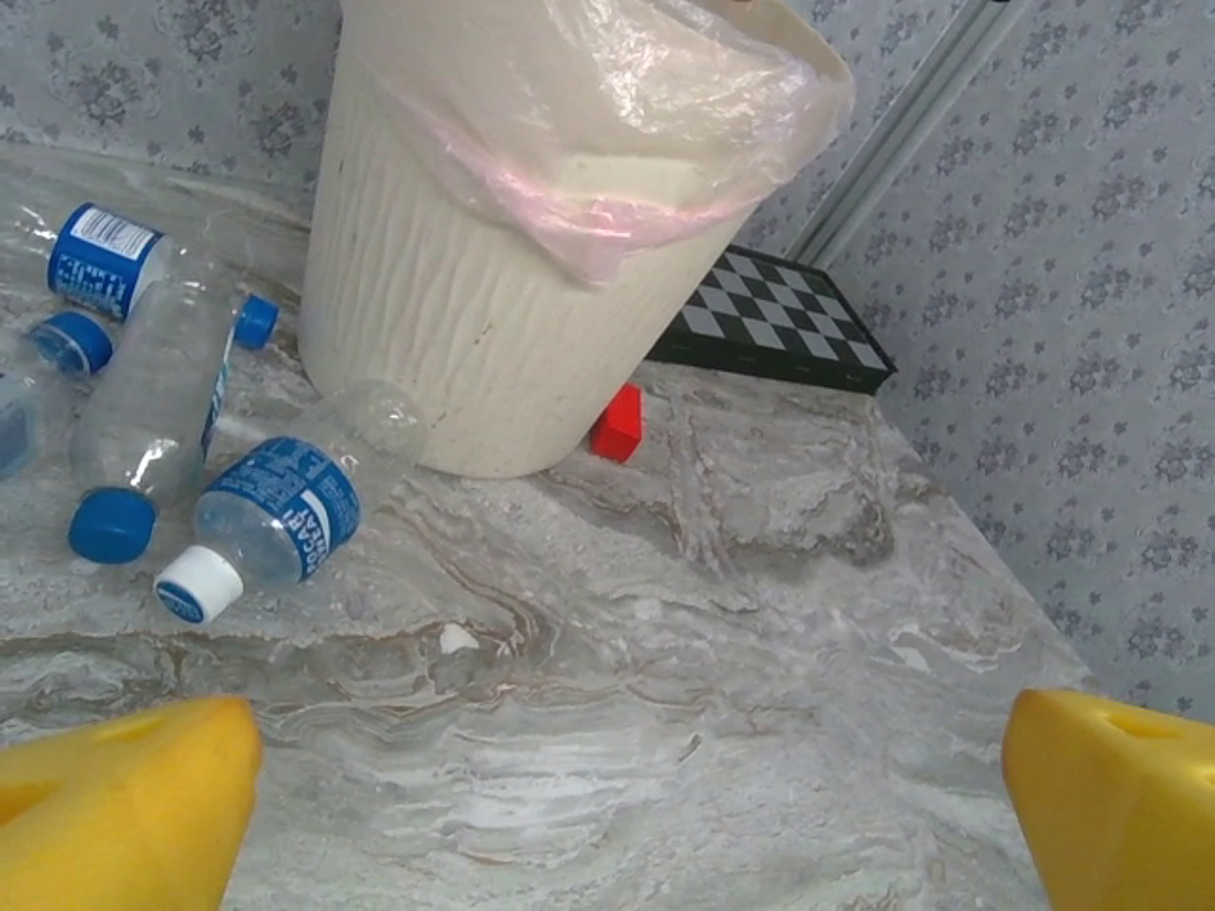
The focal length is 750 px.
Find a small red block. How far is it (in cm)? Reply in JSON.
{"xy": [617, 431], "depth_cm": 54.8}
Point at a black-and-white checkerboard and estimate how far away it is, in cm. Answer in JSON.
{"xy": [766, 314], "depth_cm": 77.6}
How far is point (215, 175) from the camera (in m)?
0.583
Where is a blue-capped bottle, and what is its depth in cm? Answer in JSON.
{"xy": [293, 501], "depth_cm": 34.5}
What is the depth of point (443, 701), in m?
0.379
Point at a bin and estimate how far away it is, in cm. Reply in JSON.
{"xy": [542, 169], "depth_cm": 32.1}
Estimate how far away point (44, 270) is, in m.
0.441
